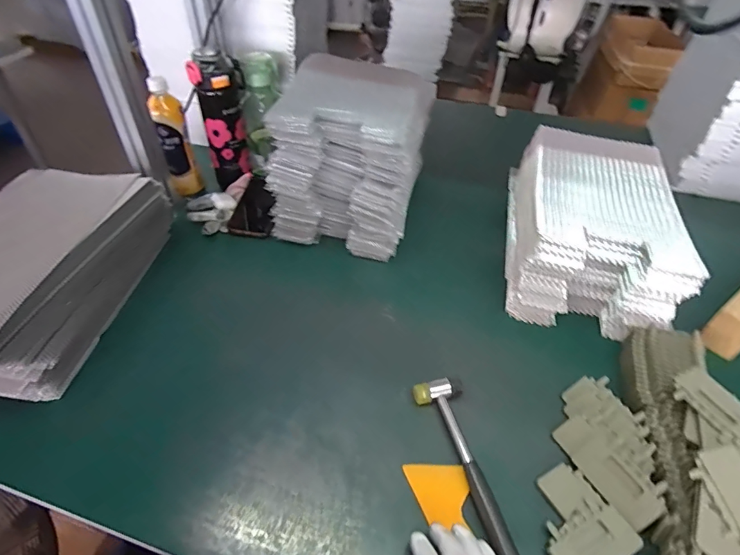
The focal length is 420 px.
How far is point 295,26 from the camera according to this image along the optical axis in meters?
0.789

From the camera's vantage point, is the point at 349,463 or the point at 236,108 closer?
the point at 349,463

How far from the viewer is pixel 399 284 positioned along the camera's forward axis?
2.281 feet

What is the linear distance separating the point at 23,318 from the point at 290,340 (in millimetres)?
314

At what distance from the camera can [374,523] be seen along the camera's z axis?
0.439 metres

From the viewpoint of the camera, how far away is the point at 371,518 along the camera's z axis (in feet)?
1.455

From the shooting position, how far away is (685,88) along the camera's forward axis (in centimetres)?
103.5

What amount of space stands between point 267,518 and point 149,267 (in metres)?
0.449

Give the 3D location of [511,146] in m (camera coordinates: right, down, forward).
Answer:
(0.363, -0.338, 1.098)

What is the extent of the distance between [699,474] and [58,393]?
0.713 meters

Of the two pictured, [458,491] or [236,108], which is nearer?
[458,491]

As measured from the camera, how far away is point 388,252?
2.363 ft

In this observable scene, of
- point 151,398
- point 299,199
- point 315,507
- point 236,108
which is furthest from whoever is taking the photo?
point 236,108

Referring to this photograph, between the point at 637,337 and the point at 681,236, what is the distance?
147 mm

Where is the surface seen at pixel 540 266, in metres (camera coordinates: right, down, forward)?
(0.230, -0.016, 0.580)

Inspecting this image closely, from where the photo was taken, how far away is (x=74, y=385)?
52.1cm

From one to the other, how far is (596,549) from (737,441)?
0.183 m

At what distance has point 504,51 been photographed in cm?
231.7

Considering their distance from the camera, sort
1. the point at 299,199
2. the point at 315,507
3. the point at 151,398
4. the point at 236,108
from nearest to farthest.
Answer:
1. the point at 315,507
2. the point at 151,398
3. the point at 299,199
4. the point at 236,108

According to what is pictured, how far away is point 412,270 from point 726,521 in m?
0.470

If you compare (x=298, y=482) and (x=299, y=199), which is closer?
(x=298, y=482)

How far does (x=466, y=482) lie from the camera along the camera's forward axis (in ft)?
1.536

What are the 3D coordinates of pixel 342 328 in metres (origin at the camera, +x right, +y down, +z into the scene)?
(-0.041, 0.074, 0.612)
